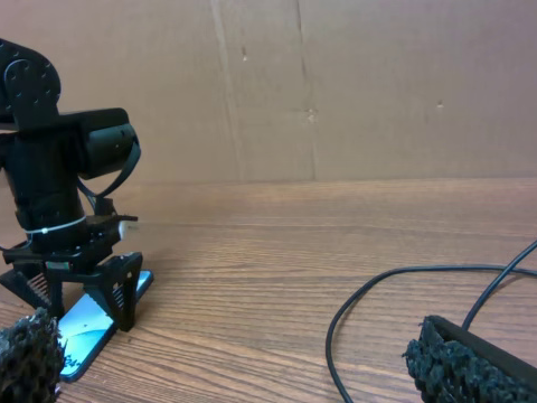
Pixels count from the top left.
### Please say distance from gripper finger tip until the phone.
33.2 cm

